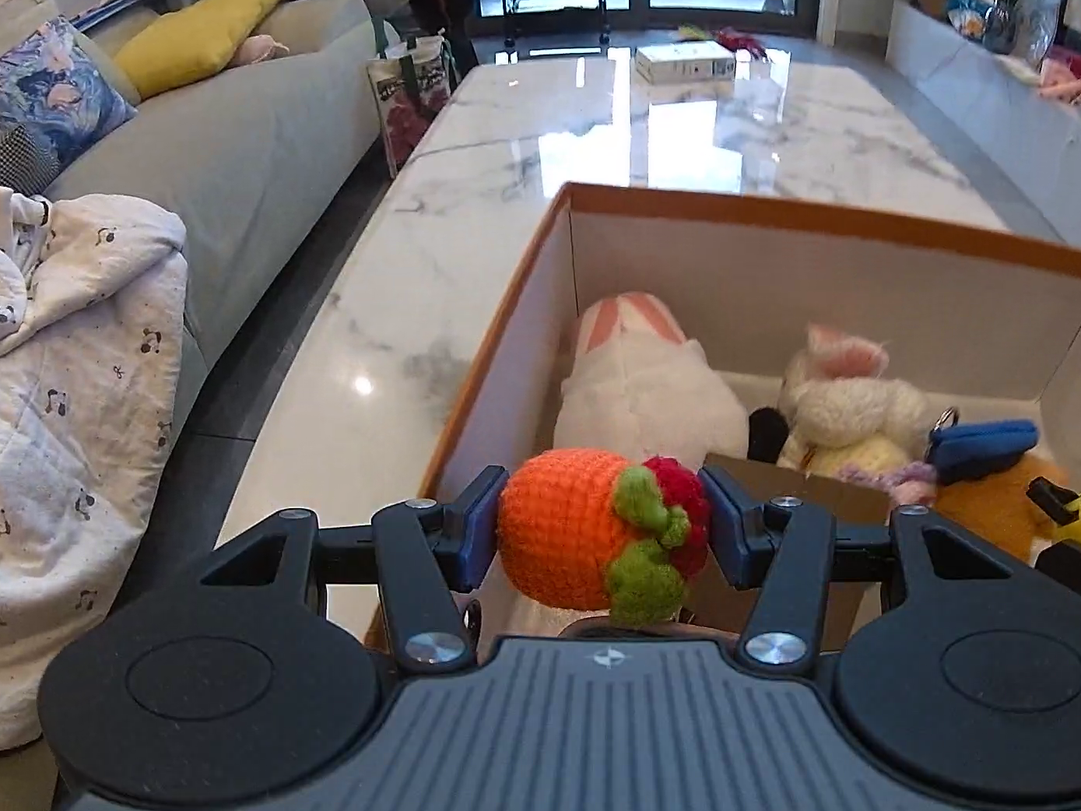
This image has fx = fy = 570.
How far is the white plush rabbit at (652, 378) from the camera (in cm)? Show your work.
True size ≈ 6.1 cm
Opposite edges: (572, 366), (733, 391)
Size in the image = √((733 - 572)² + (391 - 366)²) = 163 px
Depth = focal length × true size / size in the image = 570 × 6.1 / 163 = 21.3 cm
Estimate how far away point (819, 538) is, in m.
0.083
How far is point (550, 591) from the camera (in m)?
0.107
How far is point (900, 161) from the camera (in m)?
0.477
